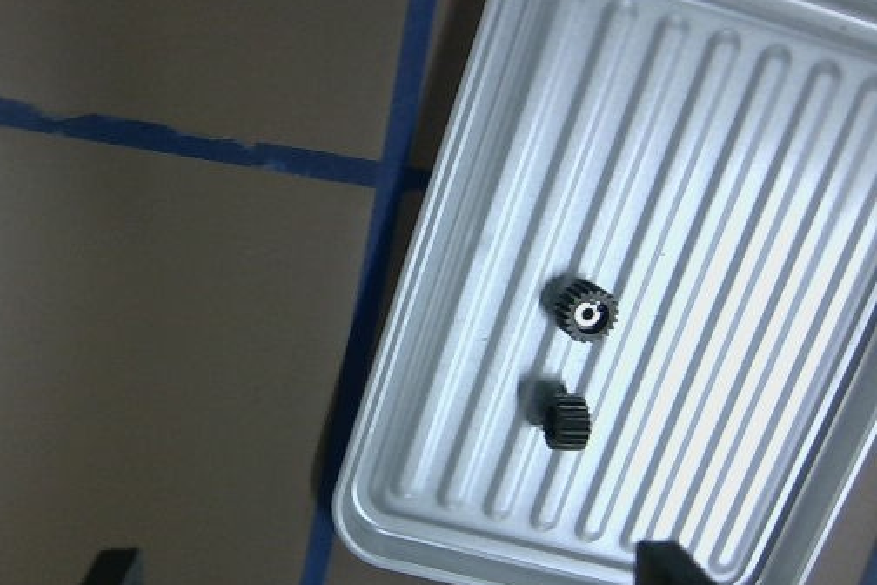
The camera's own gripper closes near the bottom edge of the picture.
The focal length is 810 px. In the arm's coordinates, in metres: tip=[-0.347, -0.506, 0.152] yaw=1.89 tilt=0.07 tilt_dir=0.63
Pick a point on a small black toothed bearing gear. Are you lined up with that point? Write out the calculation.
Small black toothed bearing gear: at (585, 307)
Spot straight below the gripper: (346, 347)
Gap right in the image ≈ 0.090 m
Gap up in the image ≈ 0.017 m
Image right, in the arm's axes = (cos(yaw), sin(yaw)) = (cos(1.89), sin(1.89)) = (-0.314, 0.949)
Image up, in the arm's axes = (-sin(yaw), cos(yaw)) = (-0.949, -0.314)
Move = gap right × image right + gap up × image up = 0.090 × (-0.314, 0.949) + 0.017 × (-0.949, -0.314) = (-0.044, 0.080) m
Target = tip + move = (-0.347, -0.506) + (-0.044, 0.080) = (-0.391, -0.426) m
Length of the move = √((-0.044)² + 0.080²) = 0.091 m
Lined up (within 0.02 m)? 0.091 ≥ 0.02, so no
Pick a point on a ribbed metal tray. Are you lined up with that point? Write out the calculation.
Ribbed metal tray: at (662, 131)
Spot straight below the gripper: (346, 347)
Gap right in the image ≈ 0.116 m
Gap up in the image ≈ 0.082 m
Image right, in the arm's axes = (cos(yaw), sin(yaw)) = (cos(1.89), sin(1.89)) = (-0.314, 0.949)
Image up, in the arm's axes = (-sin(yaw), cos(yaw)) = (-0.949, -0.314)
Move = gap right × image right + gap up × image up = 0.116 × (-0.314, 0.949) + 0.082 × (-0.949, -0.314) = (-0.114, 0.084) m
Target = tip + move = (-0.347, -0.506) + (-0.114, 0.084) = (-0.461, -0.422) m
Length of the move = √((-0.114)² + 0.084²) = 0.142 m
Lined up (within 0.02 m)? 0.142 ≥ 0.02, so no
